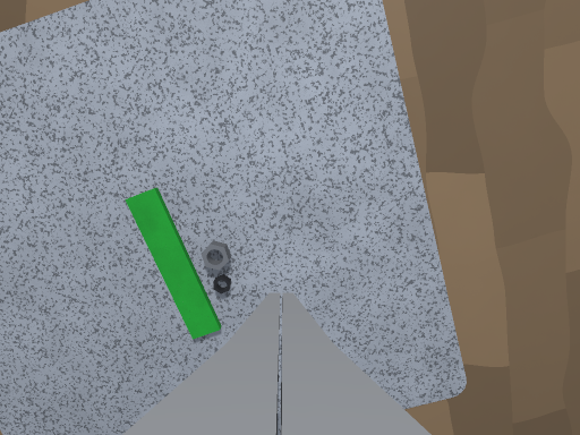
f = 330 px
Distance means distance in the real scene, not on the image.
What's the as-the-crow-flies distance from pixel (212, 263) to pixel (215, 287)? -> ~2 centimetres
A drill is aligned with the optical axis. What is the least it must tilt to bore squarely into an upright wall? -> ~78°
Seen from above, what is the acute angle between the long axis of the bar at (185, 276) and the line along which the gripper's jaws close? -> ~68°
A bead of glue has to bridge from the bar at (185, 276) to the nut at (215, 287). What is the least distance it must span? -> ~1 centimetre
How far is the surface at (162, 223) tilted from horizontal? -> ~1°
